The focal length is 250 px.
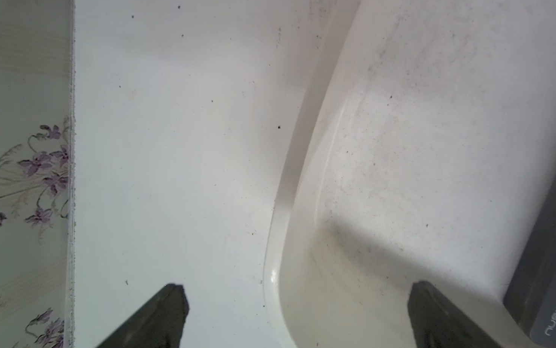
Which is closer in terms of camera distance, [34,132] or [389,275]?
[389,275]

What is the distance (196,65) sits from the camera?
19.7cm

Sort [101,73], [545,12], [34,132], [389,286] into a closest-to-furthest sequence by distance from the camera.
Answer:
[545,12] < [389,286] < [101,73] < [34,132]

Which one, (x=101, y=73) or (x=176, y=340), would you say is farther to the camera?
(x=101, y=73)

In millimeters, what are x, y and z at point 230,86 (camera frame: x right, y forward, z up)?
(-36, 194, 63)

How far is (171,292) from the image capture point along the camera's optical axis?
0.310 feet

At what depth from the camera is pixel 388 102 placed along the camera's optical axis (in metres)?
0.167

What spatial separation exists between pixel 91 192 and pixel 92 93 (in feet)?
0.275

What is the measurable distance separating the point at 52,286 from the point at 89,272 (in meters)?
0.109

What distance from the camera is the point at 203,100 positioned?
202 mm

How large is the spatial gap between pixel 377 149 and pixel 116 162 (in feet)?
0.723

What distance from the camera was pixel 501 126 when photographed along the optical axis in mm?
152

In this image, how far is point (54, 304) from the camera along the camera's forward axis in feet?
1.125

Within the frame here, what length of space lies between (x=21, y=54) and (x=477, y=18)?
1.220 ft

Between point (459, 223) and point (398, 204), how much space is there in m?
0.043

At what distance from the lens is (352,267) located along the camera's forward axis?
20.3cm

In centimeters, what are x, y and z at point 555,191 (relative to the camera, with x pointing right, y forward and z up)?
(17.7, 14.8, -1.0)

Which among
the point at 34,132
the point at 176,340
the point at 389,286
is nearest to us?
the point at 176,340

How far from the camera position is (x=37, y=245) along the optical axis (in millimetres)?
305

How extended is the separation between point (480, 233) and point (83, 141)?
1.081 feet

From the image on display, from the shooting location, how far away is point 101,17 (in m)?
0.208

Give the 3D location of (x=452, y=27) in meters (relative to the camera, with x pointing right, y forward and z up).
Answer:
(0.112, 0.146, 0.088)

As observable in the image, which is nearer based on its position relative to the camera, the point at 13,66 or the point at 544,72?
the point at 544,72
